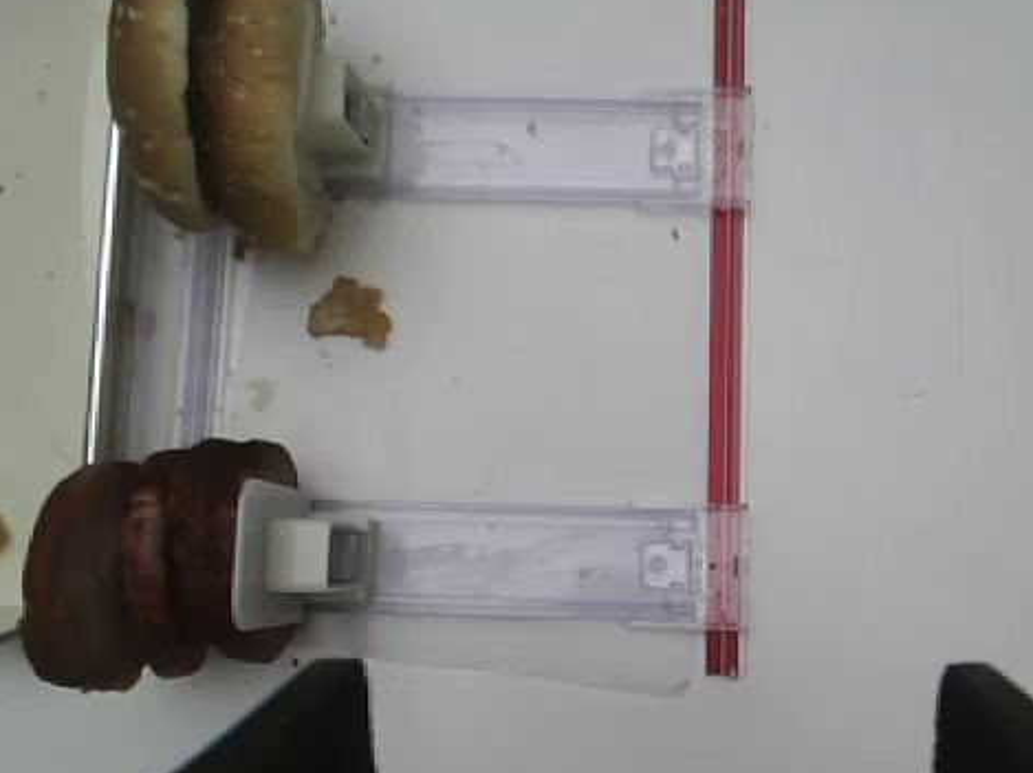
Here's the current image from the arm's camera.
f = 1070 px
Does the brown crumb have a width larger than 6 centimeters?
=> no
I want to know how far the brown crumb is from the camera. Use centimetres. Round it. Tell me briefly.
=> The camera is 34 centimeters from the brown crumb.
